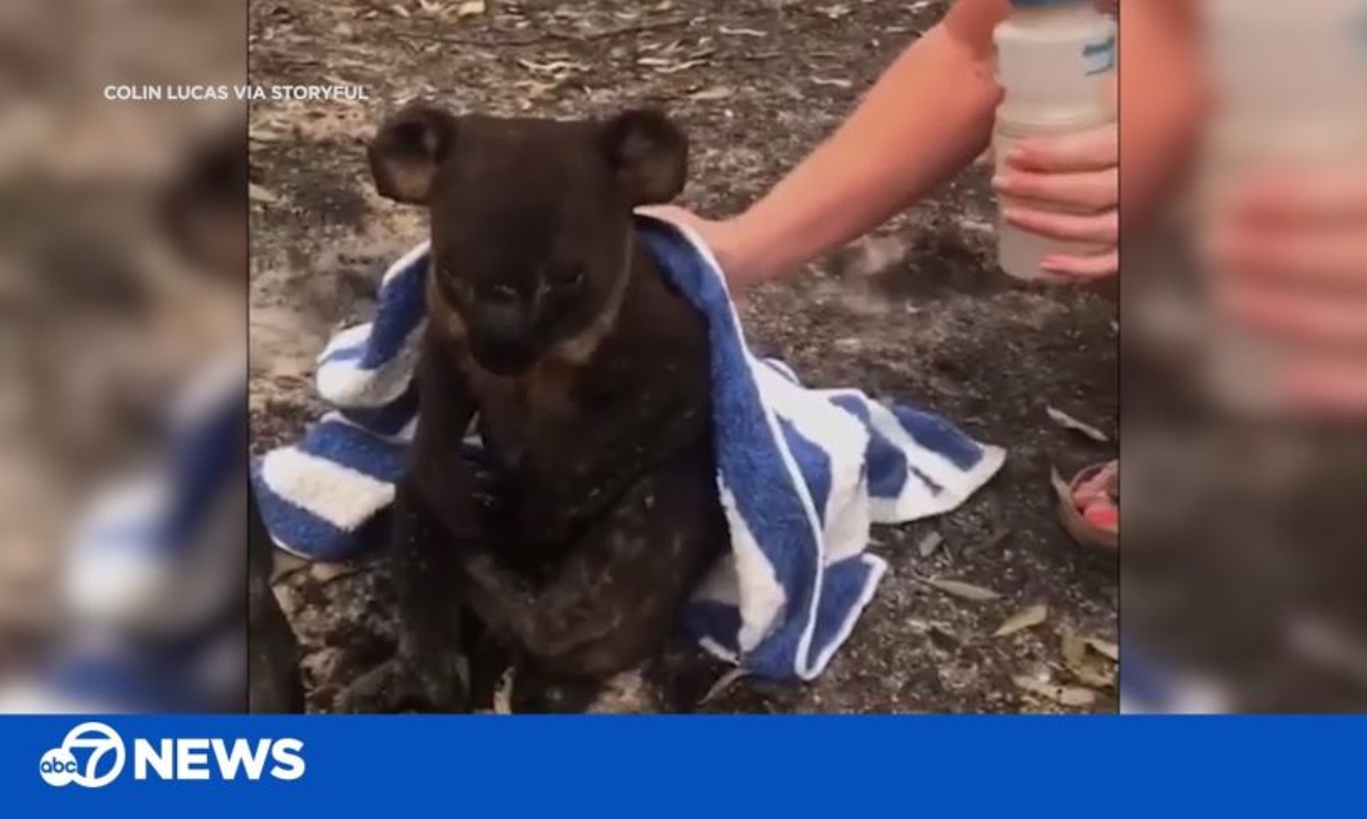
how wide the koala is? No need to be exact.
0.3m
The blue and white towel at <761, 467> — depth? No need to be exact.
3.0m
